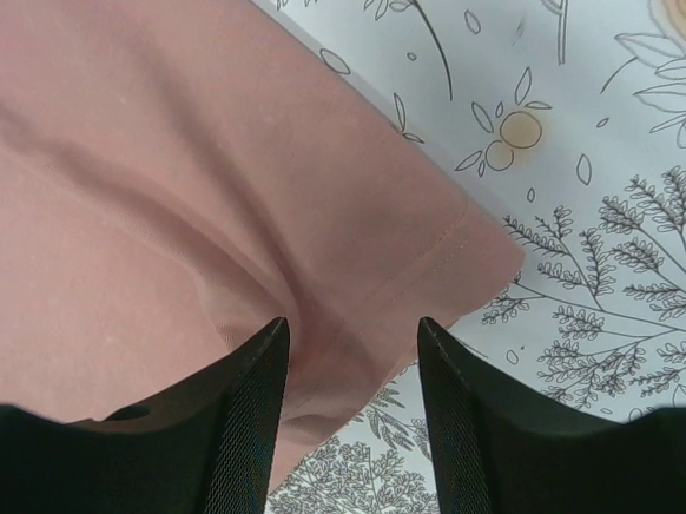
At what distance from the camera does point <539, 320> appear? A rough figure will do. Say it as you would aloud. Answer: Seventeen centimetres.
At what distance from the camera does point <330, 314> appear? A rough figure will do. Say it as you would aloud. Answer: Eighteen centimetres.
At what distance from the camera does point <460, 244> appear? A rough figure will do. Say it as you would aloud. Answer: Sixteen centimetres.
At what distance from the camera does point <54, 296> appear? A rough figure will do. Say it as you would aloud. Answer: Twenty-two centimetres.
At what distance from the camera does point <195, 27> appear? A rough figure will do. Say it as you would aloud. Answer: Fifteen centimetres.
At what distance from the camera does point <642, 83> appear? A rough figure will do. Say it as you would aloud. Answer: Thirteen centimetres.
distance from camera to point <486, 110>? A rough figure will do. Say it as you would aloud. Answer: Fourteen centimetres.
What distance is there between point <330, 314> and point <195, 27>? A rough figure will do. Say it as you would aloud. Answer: Eleven centimetres.
